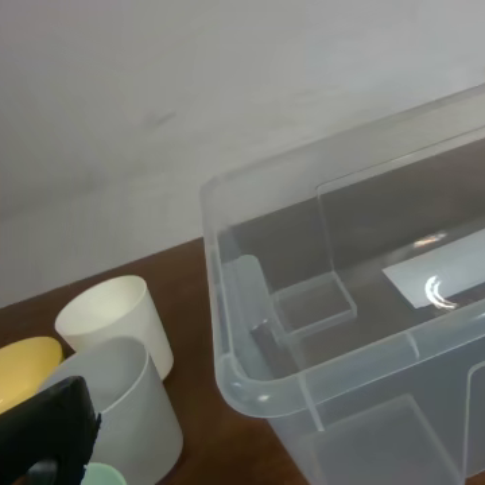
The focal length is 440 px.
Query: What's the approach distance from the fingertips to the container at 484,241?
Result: 0.31 m.
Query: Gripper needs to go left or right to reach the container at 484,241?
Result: Right.
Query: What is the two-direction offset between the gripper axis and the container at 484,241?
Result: 0.17 m right, 0.11 m down.
